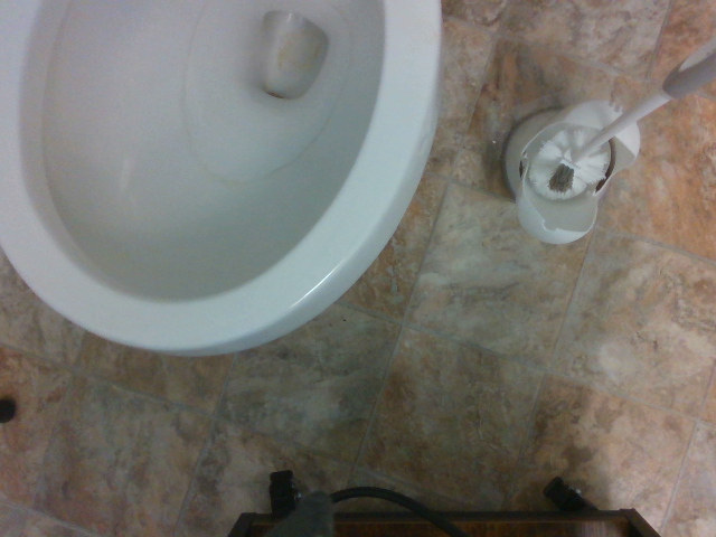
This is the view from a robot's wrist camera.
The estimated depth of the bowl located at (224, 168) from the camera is 689 mm.
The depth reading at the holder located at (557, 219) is 723 mm.
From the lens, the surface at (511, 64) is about 880 mm away.
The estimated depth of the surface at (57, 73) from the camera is 574 mm.
